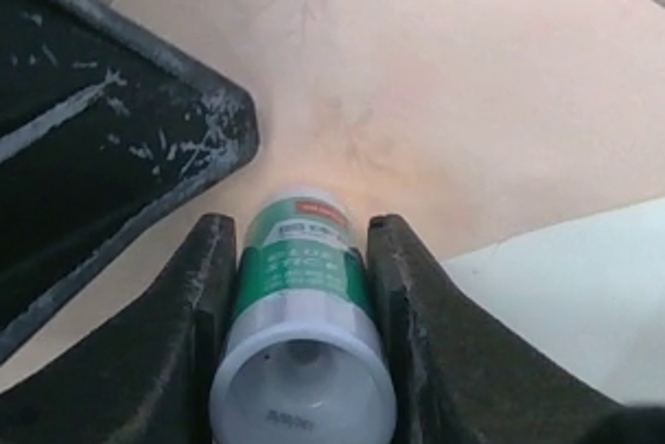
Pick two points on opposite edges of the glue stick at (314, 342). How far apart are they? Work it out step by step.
True size ≈ 1.7 cm
Edges: (226, 342), (379, 342)
Size in pixels = 379 - 226 = 153 px
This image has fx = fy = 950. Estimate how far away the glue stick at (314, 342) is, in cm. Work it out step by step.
Distance = focal length * true size / size in pixels = 950 * 1.7 / 153 = 10.6 cm
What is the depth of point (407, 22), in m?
0.17
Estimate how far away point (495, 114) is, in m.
0.17
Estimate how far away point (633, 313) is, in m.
0.17
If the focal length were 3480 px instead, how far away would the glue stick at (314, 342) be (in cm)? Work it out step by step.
Distance = focal length * true size / size in pixels = 3480 * 1.7 / 153 = 38.7 cm
